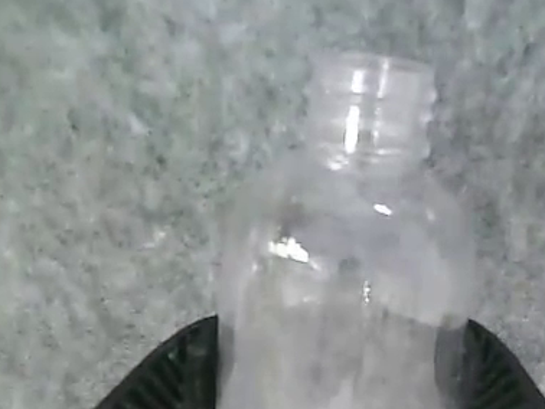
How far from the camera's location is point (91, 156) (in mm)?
129

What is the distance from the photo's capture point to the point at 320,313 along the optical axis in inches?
4.86

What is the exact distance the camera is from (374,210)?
11.7cm

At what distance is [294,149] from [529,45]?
0.045 m

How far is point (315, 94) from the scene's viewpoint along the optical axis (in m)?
0.117

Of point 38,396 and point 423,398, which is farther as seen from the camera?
point 38,396

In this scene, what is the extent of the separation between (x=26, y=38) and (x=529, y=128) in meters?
0.091

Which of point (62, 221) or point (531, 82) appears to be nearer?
point (531, 82)

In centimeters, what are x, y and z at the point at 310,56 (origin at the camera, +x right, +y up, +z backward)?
(0.7, 2.6, -11.7)

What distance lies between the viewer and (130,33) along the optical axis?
11.9 cm

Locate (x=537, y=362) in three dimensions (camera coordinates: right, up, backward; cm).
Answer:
(5.7, -3.4, -13.3)

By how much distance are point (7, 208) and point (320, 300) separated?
0.211ft

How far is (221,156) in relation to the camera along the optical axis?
0.412 ft

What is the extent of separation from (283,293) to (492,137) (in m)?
0.049

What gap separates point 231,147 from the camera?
12.5 centimetres

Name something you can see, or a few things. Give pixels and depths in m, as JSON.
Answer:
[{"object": "capless bottle", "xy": [346, 235], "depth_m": 0.119}]

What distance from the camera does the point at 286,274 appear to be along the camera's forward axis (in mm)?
123
